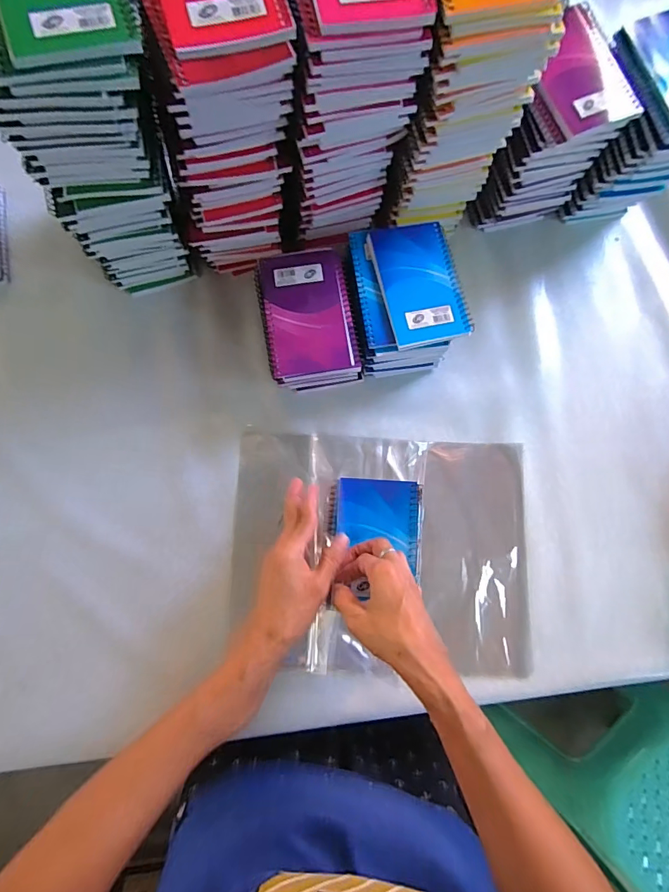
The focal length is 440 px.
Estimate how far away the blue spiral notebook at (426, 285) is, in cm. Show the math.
Endpoints: (401, 227), (436, 343)
Physical span ≈ 12.9 cm
Apparent span = √((436 − 401)² + (343 − 227)²) = 121 px
Distance = focal length × physical span / apparent span = 440 × 12.9 / 121 = 46.9 cm
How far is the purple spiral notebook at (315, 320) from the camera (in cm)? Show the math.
Endpoints: (296, 252), (319, 386)
Physical span ≈ 14.2 cm
Apparent span = √((319 − 296)² + (386 − 252)²) = 136 px
Distance = focal length × physical span / apparent span = 440 × 14.2 / 136 = 45.9 cm
